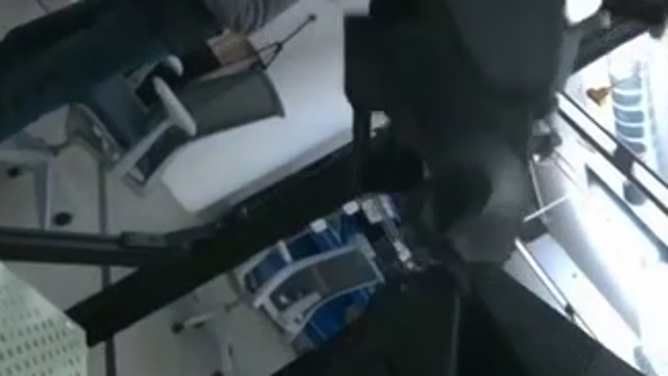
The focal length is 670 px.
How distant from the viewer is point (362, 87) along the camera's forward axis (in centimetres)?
14.8

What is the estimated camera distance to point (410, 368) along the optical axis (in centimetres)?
6.9

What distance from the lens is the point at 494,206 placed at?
11.6cm

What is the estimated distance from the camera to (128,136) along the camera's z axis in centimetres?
266.2

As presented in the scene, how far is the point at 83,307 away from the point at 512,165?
566mm

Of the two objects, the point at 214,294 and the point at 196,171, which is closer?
the point at 214,294

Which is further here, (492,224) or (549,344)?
(492,224)

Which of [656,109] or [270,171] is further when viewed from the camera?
[270,171]

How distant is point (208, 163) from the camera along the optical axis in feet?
15.79

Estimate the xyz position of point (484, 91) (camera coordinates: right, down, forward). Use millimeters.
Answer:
(23, -15, 101)

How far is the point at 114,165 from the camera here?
8.779ft

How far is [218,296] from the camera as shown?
3.93 metres

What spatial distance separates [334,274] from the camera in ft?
12.47

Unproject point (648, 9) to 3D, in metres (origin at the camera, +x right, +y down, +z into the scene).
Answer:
(0.093, -0.053, 0.186)

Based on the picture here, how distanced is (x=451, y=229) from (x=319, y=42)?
5.11 meters

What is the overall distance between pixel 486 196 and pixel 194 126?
2677 mm

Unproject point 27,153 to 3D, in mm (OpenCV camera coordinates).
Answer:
(-1245, -145, 2865)

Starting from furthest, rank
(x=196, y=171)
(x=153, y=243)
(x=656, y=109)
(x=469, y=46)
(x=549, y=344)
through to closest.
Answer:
(x=196, y=171)
(x=656, y=109)
(x=153, y=243)
(x=469, y=46)
(x=549, y=344)

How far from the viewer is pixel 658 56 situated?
3.27 meters

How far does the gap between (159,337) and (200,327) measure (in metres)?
0.44

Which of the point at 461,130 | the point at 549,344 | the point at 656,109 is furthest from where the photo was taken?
the point at 656,109

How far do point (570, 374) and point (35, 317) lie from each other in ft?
1.75
